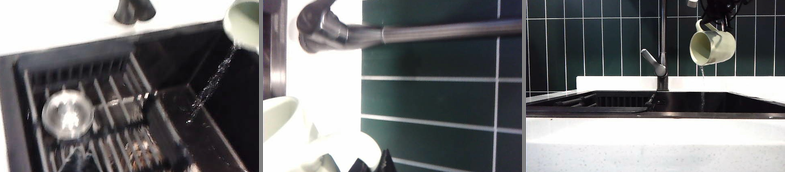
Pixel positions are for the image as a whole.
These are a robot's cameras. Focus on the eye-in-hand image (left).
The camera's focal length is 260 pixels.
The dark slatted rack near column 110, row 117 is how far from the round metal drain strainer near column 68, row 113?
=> about 2.9 inches
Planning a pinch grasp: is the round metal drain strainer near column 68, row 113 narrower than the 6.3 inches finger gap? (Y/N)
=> Y
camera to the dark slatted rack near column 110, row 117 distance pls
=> about 18.0 inches
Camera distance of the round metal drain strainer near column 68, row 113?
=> about 17.2 inches
